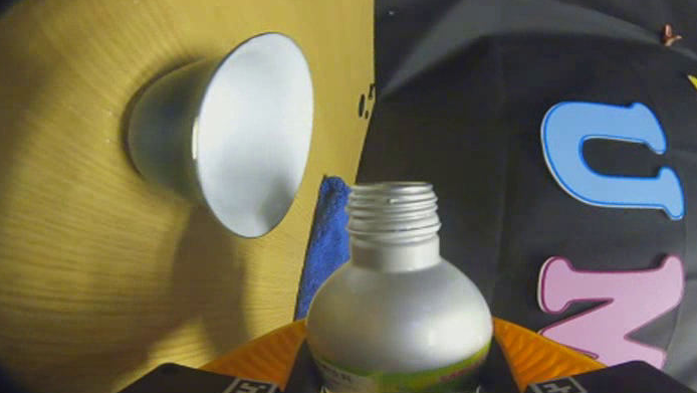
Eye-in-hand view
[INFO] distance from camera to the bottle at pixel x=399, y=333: 81mm
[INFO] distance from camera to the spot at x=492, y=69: 519mm
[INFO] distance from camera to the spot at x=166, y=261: 134mm
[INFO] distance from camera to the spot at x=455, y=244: 524mm
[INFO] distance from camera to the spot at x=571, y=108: 464mm
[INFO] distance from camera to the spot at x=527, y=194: 504mm
